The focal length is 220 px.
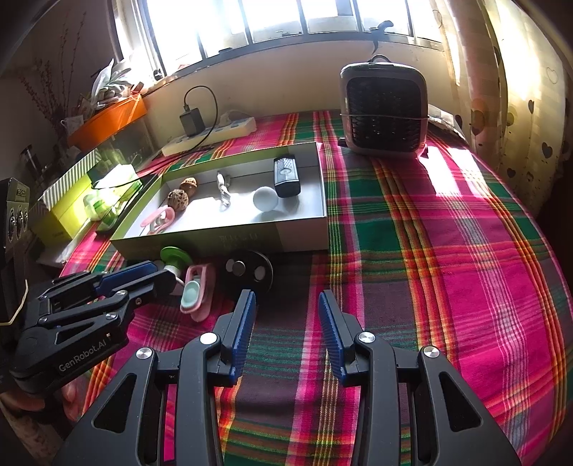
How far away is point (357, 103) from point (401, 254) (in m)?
0.195

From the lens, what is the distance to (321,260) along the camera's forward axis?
177 millimetres

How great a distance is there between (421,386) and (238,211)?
23.1 cm

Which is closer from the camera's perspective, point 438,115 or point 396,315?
point 396,315

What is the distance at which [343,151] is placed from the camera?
0.994 feet

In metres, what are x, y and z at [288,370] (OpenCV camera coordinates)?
(0.002, 0.082, 0.122)

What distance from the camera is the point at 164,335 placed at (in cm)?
15.1

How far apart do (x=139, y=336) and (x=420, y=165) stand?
1.259 ft

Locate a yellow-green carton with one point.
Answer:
(68,200)

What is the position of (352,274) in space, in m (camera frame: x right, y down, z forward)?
(0.051, 0.026, 0.160)

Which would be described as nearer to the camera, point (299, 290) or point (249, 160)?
point (299, 290)

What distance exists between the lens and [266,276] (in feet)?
0.508

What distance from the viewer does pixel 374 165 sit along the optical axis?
263 millimetres

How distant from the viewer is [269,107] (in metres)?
0.519

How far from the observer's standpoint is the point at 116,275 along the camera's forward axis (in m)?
0.137

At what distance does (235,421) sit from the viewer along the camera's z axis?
0.329ft

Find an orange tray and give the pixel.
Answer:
[108, 122]

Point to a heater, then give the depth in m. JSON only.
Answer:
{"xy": [383, 111], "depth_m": 0.220}

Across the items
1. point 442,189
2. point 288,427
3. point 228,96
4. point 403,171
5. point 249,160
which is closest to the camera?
point 288,427

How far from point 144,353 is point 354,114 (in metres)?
0.303
